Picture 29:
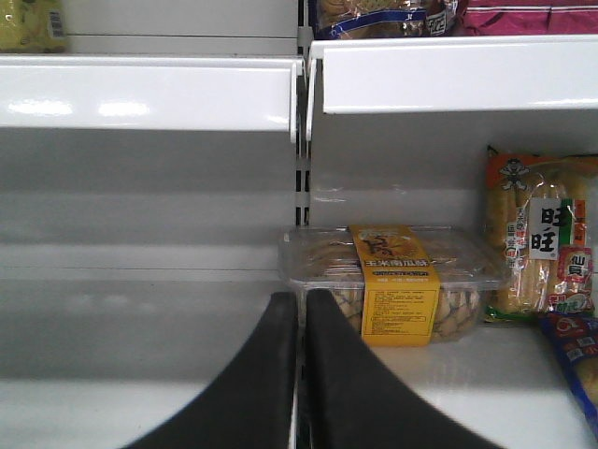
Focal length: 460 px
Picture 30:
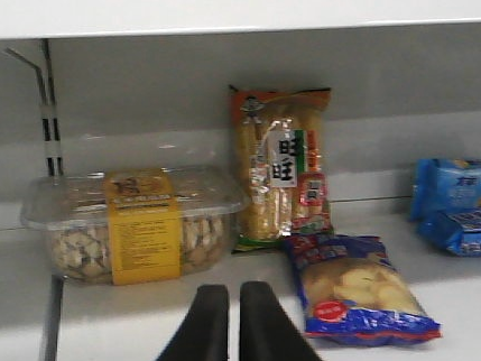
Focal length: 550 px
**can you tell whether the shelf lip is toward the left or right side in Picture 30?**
left

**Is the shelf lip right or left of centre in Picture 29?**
left

